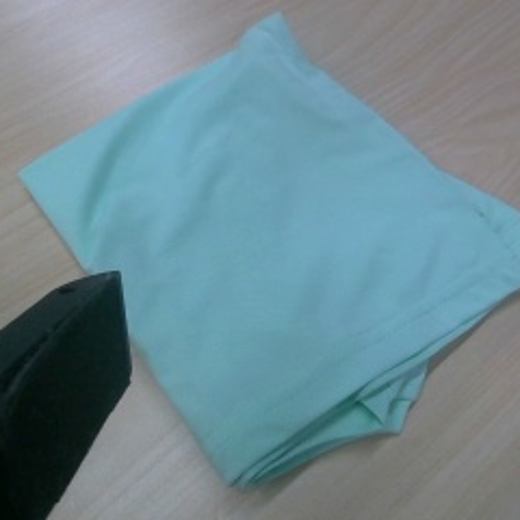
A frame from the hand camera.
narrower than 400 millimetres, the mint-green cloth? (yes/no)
yes
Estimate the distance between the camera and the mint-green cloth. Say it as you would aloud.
two hundred six millimetres
